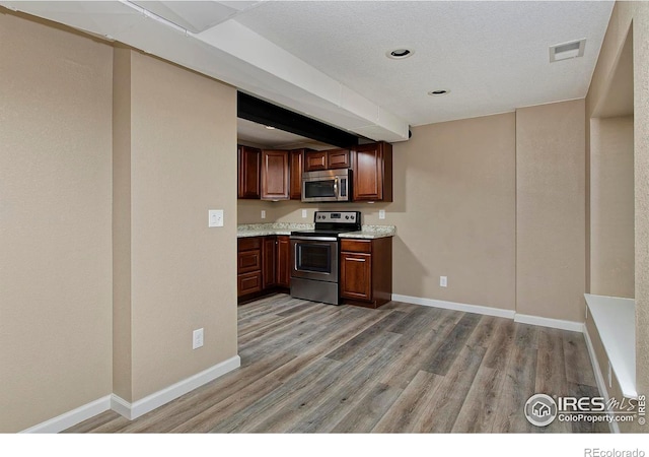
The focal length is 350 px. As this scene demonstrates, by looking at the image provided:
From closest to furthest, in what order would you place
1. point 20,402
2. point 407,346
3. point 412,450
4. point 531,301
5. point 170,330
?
point 412,450 < point 20,402 < point 170,330 < point 407,346 < point 531,301

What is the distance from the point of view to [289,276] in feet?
16.5

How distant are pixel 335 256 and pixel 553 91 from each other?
286 centimetres

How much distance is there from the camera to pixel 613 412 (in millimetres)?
1868

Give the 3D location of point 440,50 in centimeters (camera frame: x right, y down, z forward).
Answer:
(81, -125, 246)

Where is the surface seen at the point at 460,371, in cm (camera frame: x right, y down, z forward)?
(103, 108, 266)

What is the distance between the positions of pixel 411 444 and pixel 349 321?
2639 mm

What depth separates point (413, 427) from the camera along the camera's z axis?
1.97m

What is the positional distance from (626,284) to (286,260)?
372cm

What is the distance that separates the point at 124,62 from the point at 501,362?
11.1 feet

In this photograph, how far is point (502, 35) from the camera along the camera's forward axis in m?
2.26

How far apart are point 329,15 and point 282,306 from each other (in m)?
3.34

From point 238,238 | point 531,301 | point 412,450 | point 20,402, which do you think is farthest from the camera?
point 238,238

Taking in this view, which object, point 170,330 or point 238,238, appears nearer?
point 170,330

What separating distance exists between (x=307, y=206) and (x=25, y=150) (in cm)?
397

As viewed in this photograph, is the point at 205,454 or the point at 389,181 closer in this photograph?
the point at 205,454

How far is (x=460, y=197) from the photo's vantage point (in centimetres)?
426

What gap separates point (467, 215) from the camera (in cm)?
422

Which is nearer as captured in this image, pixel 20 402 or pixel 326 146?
pixel 20 402

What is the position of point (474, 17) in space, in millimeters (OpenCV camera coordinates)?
(877, -1234, 2062)

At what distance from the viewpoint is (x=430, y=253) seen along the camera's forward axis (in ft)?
14.7

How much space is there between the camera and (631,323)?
7.25 ft

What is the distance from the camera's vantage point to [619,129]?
2842 mm
